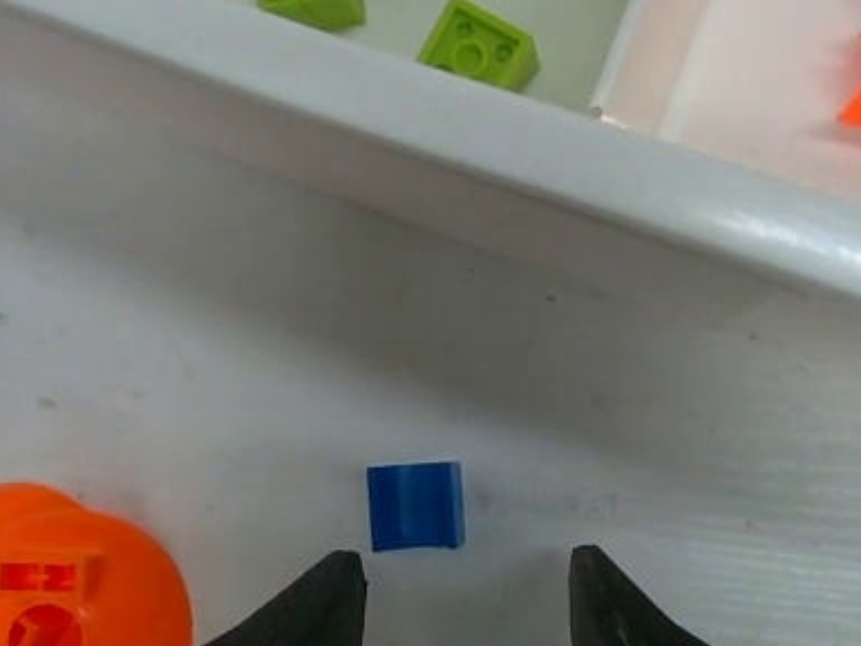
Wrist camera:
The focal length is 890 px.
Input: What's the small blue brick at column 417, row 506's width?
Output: 0.7 inches.
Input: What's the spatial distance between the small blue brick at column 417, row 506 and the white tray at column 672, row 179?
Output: 4.1 inches.
